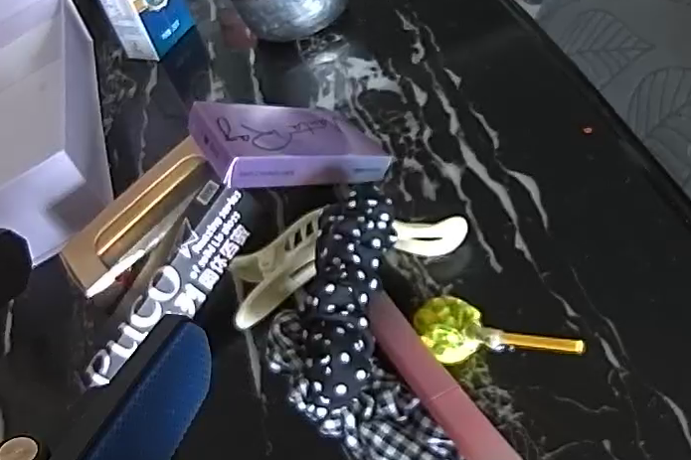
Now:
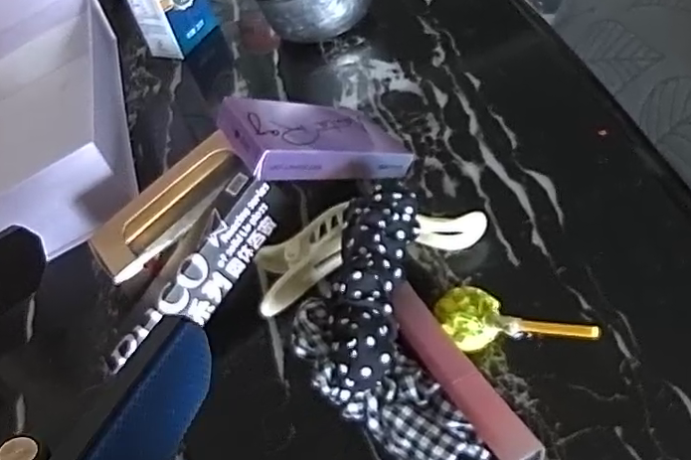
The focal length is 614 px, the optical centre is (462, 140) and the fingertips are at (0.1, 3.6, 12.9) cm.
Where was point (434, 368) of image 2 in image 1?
[413, 382]
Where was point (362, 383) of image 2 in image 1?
[338, 400]
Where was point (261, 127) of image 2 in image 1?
[231, 133]
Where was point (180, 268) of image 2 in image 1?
[152, 281]
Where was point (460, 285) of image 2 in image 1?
[440, 294]
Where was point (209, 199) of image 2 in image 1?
[180, 208]
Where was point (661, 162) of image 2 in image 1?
[649, 159]
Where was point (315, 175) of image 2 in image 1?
[288, 181]
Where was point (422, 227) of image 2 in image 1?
[399, 233]
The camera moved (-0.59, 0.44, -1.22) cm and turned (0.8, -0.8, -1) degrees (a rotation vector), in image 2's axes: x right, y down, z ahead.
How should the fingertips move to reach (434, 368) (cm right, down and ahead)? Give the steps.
In image 1: (413, 382)
Lens distortion: too large to triangulate
Depth by eye ≈ 22.4 cm
Right of the camera ≈ -1.1 cm
Down from the camera ≈ 8.7 cm
Offset = (right, down, depth) - fingertips = (-1.1, 8.7, 22.4) - (0.1, 3.6, 12.9) = (-1.2, 5.1, 9.5) cm
Would the fingertips close on that exact spot? no
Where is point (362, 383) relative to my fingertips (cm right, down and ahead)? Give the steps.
In image 1: (338, 400)
Lens distortion: too large to triangulate
Depth by eye ≈ 21.1 cm
Right of the camera ≈ -3.7 cm
Down from the camera ≈ 8.9 cm
Offset = (right, down, depth) - fingertips = (-3.7, 8.9, 21.1) - (0.1, 3.6, 12.9) = (-3.8, 5.3, 8.2) cm
Would the fingertips close on that exact spot? no
